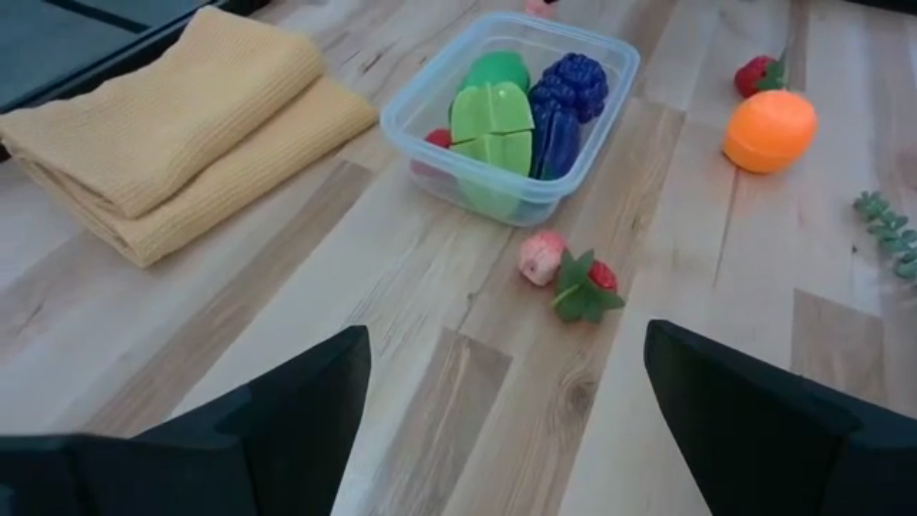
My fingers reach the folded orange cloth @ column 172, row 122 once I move 19.4 cm to the left, 4.0 cm up and 20.5 cm forward.
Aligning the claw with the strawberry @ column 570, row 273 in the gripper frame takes 4.4 cm to the right and 3.0 cm down.
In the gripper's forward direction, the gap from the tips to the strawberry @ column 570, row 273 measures 12.4 cm.
